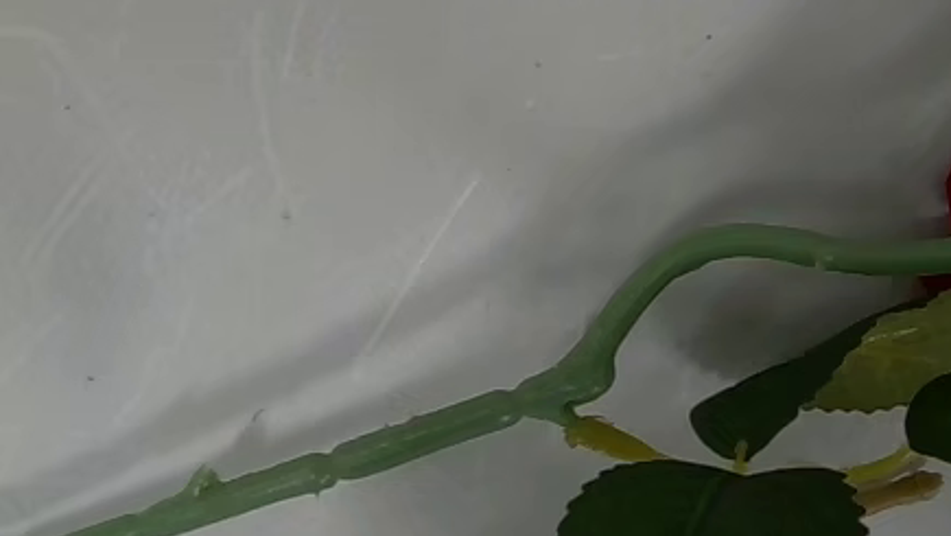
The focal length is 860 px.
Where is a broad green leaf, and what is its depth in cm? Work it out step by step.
Pixel: (897, 357)
Edges: (884, 315), (921, 385)
Span in the image = √((921 − 884)² + (385 − 315)²) = 79 px
Physical span ≈ 1.1 cm
Distance = focal length × physical span / span in the image = 860 × 1.1 / 79 = 12.0 cm
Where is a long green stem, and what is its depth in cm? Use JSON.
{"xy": [591, 366], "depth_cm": 13.4}
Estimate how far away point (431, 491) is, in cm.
14.5
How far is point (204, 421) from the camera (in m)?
0.135
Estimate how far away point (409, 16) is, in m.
0.107
